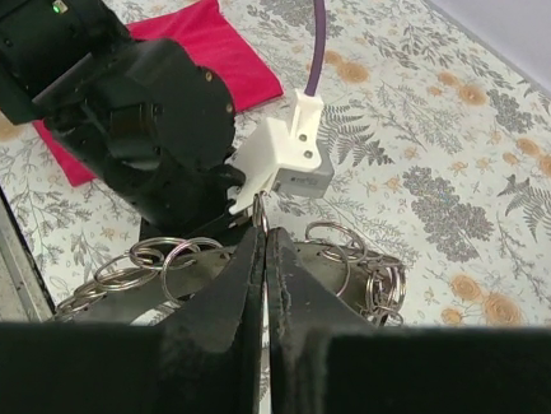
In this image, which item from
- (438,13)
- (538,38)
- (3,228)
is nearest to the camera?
(3,228)

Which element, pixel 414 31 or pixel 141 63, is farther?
pixel 414 31

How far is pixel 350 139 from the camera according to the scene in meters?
0.621

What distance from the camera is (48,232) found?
1.635 feet

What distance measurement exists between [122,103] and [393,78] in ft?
1.724

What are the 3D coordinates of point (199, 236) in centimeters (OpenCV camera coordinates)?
(-5.3, 2.0, 34.5)

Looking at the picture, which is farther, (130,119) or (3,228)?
(3,228)

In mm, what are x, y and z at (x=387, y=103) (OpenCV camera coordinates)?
(151, -139, 666)

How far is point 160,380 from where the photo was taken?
33 mm

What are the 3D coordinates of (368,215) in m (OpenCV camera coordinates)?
(0.103, 0.009, 0.558)

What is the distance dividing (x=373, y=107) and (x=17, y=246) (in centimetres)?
45.3

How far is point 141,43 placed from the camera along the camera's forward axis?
0.262 meters

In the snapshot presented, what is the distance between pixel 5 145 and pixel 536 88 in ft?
2.357

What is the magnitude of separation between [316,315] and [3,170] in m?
0.543

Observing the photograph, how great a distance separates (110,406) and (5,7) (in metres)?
0.271

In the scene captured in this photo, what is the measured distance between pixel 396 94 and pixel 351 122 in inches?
3.62

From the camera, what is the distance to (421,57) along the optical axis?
2.403 ft

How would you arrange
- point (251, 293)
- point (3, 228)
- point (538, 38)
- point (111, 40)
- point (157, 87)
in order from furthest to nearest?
point (538, 38), point (3, 228), point (111, 40), point (157, 87), point (251, 293)

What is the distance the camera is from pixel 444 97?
688 mm

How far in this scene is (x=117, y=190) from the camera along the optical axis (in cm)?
32.4

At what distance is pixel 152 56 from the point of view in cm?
24.4

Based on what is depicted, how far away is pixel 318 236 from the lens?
536 mm

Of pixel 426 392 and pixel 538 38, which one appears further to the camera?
pixel 538 38
